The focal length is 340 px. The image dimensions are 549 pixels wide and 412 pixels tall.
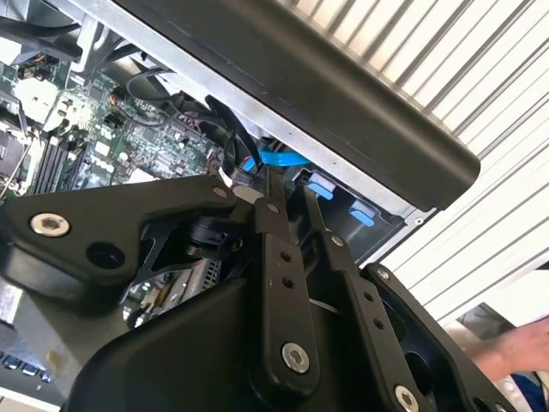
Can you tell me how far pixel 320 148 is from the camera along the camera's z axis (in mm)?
175

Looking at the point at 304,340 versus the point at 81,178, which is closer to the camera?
the point at 304,340

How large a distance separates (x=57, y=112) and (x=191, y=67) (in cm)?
25.2

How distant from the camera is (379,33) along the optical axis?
0.927ft

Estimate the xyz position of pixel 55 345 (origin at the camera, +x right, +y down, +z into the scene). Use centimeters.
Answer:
(-4.0, 2.6, 6.1)

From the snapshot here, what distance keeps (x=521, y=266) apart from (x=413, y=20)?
325 mm

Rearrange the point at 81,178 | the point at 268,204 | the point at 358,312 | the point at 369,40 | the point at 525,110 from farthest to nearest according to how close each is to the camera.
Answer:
the point at 81,178
the point at 525,110
the point at 369,40
the point at 268,204
the point at 358,312

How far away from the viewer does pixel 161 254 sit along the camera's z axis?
0.10 meters

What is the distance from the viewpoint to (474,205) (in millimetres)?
371

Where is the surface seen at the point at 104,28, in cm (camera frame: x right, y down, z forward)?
(-8.8, -9.1, 17.4)

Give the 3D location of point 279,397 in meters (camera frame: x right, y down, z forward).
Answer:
(0.001, 0.035, 0.061)

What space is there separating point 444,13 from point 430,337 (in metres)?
0.28

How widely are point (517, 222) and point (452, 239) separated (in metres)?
0.07

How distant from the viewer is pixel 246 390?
6.3 centimetres

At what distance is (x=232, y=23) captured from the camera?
145mm

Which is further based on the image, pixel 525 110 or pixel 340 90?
pixel 525 110

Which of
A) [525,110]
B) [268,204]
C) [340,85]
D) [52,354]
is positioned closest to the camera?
[52,354]

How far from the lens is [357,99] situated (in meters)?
0.16

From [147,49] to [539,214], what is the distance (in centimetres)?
41.6

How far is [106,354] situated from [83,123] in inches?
13.55

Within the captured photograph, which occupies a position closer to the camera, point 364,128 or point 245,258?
point 245,258

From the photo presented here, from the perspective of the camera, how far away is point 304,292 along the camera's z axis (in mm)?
85

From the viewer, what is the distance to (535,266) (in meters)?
0.41
